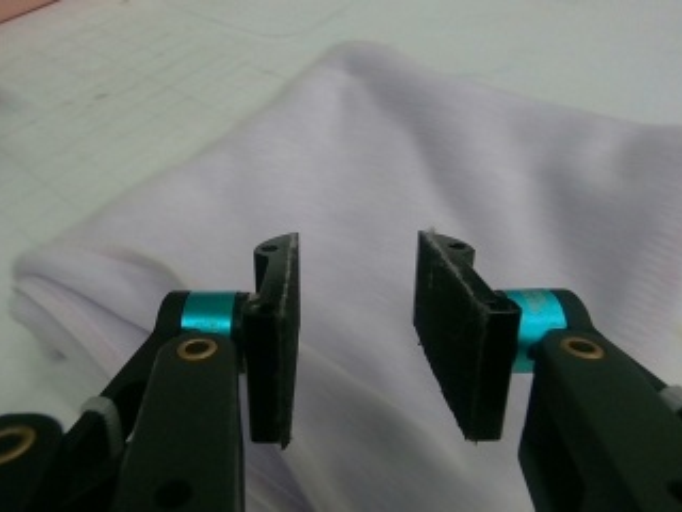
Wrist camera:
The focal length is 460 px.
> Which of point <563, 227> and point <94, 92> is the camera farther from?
point <94, 92>
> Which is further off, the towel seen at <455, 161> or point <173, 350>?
the towel seen at <455, 161>
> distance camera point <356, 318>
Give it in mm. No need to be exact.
roughly 172 mm
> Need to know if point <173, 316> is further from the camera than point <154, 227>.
no
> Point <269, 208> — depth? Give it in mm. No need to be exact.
roughly 209 mm
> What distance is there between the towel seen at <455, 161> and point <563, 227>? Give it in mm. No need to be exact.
roughly 58 mm
